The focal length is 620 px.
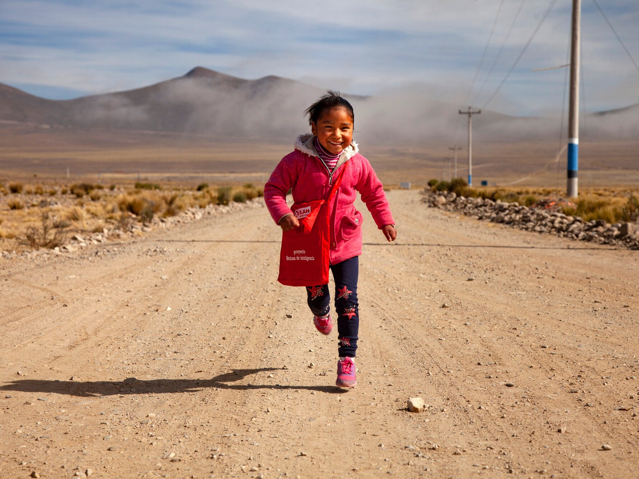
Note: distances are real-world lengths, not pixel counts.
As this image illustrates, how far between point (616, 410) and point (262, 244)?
9174 mm

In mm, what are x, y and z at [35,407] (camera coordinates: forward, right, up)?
(3688, -1694, -1001)

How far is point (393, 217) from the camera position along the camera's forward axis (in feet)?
67.2

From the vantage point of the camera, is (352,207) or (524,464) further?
(352,207)

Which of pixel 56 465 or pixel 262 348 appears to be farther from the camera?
pixel 262 348

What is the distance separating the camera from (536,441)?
10.2 ft

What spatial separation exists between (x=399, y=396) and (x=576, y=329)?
2.40 m

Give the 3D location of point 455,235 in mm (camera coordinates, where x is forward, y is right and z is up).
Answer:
(13729, 3015, 80)

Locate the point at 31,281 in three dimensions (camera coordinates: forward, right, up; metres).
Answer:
(7.91, -3.69, -0.54)

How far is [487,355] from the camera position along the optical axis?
4.69m

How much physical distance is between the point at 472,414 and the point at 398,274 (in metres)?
5.09

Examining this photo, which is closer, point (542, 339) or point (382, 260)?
point (542, 339)

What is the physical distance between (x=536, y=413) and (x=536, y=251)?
25.7 feet

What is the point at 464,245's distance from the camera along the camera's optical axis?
38.9ft

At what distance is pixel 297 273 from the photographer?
4.04 metres

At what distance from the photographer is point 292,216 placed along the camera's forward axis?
12.6 ft

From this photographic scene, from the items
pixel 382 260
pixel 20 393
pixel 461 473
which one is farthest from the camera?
pixel 382 260

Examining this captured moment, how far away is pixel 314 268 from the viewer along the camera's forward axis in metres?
3.98

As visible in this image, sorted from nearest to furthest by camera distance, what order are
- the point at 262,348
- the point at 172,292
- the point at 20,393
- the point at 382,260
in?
the point at 20,393 < the point at 262,348 < the point at 172,292 < the point at 382,260

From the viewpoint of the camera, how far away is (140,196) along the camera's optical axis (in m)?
26.2

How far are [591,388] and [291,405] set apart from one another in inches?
74.4

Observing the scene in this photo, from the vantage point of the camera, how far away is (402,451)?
3030 millimetres

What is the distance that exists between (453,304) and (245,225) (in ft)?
33.6
